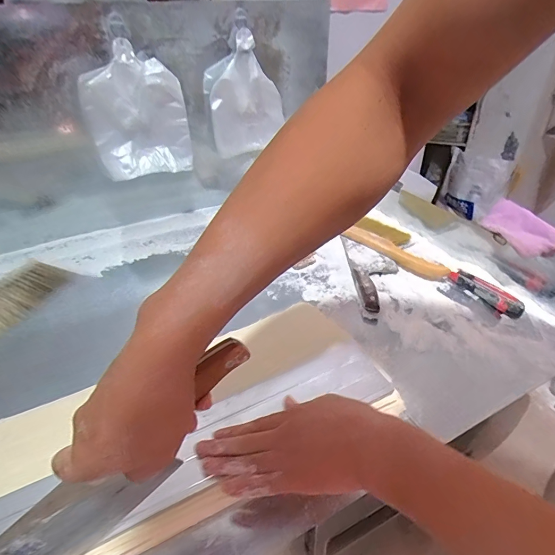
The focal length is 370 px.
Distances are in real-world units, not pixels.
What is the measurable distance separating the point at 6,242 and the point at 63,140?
0.934ft

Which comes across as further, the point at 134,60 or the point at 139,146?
the point at 139,146

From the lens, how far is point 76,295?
0.709 m

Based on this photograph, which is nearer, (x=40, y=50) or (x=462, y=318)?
(x=462, y=318)

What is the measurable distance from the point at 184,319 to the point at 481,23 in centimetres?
24.6

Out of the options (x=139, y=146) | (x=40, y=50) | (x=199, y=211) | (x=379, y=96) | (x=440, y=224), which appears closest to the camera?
(x=379, y=96)

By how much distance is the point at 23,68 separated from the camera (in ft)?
2.251

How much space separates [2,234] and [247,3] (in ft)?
2.619

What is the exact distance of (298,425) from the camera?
0.384 meters

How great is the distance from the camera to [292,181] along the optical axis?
0.822 ft

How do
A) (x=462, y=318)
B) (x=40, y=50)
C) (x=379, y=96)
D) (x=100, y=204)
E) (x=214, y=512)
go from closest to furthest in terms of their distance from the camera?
(x=379, y=96) < (x=214, y=512) < (x=462, y=318) < (x=40, y=50) < (x=100, y=204)

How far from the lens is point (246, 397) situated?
46.8cm

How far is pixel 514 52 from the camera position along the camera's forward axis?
0.735ft

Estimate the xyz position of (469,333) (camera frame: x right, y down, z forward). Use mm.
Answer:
(313, 91, 609)

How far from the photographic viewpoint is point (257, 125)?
1022 millimetres

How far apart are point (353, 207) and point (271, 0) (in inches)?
35.43

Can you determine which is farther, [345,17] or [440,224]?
[440,224]

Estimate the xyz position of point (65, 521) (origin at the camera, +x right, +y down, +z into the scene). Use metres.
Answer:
(-0.175, 0.202, 0.309)

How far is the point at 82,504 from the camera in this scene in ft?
1.012

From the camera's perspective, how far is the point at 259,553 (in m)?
0.372

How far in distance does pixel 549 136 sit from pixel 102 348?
2096 millimetres

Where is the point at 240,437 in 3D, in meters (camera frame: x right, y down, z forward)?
(-0.041, 0.174, 0.406)

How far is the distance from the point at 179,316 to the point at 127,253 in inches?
26.55
